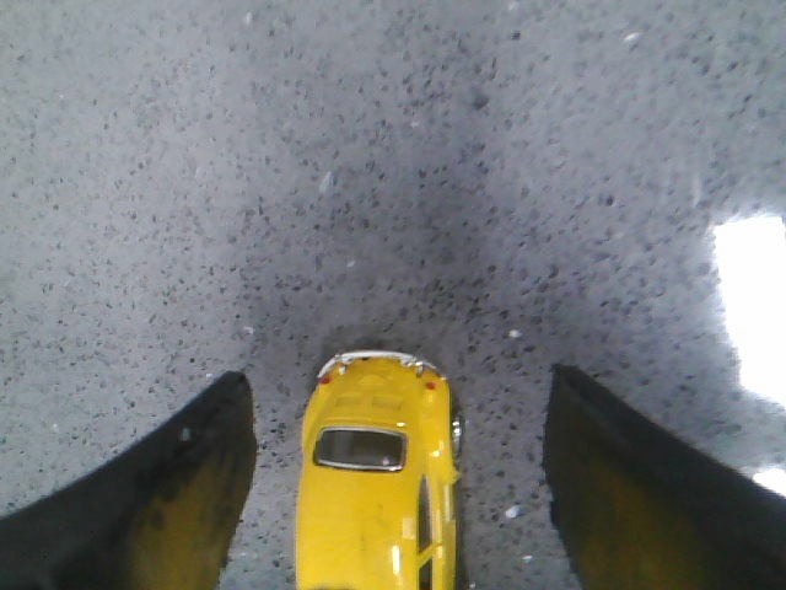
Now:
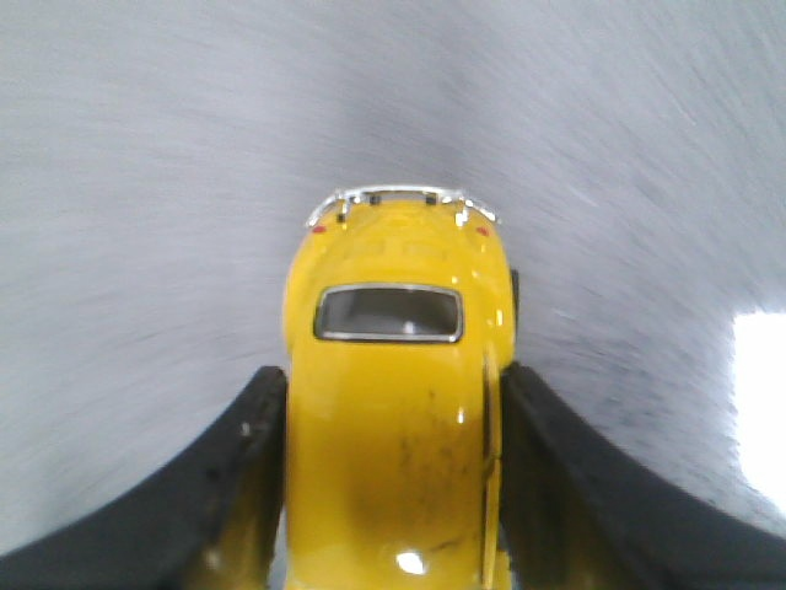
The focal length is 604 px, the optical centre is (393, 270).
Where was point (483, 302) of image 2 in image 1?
moved
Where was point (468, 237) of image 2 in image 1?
moved
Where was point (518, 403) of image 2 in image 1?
on the gripper
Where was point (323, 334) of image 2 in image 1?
moved
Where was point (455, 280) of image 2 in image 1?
moved
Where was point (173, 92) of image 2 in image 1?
out of view
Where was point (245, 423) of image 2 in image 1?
on the gripper
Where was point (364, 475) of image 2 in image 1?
moved
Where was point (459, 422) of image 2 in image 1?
moved
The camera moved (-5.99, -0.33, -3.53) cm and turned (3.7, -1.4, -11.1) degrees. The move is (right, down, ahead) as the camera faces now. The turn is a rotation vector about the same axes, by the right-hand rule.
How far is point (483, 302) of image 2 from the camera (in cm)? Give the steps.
Match in image 1: it moved, so can't triangulate
Depth ≈ 10.5 cm
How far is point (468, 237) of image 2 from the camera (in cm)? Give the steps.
Match in image 1: it moved, so can't triangulate
Depth ≈ 11.3 cm
